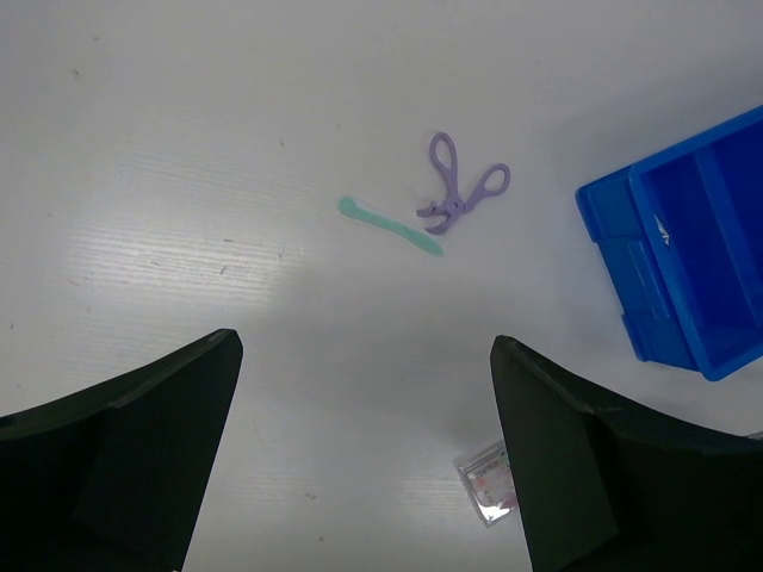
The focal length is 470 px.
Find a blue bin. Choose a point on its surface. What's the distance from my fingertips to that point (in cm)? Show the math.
Where the fingertips would meet: at (362, 342), depth ≈ 14.9 cm
Blue bin: at (674, 221), depth ≈ 46.9 cm
Ahead = object depth - fingertip depth = 46.9 - 14.9 = 32.0 cm
Right of the fingertips ≈ 30.2 cm
Down from the fingertips ≈ -8.7 cm
Straight-line distance = √(ahead² + right² + down²) = √(32.0² + 30.2² + (-8.7)²) = 44.9 cm
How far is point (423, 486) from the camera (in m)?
0.43
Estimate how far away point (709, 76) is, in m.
0.49
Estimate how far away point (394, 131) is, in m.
0.42
